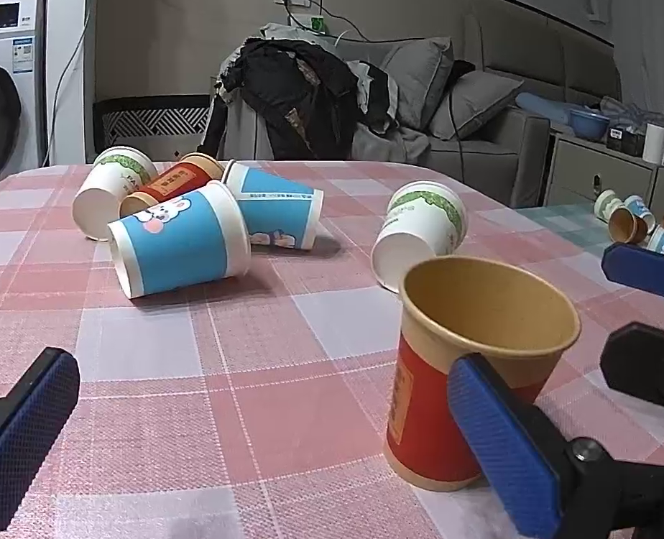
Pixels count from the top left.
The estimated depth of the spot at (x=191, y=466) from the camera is 18 cm.
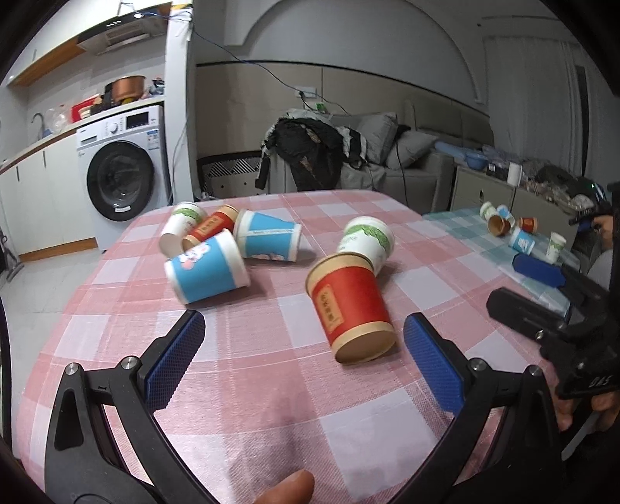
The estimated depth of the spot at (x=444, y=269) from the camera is 32 cm.
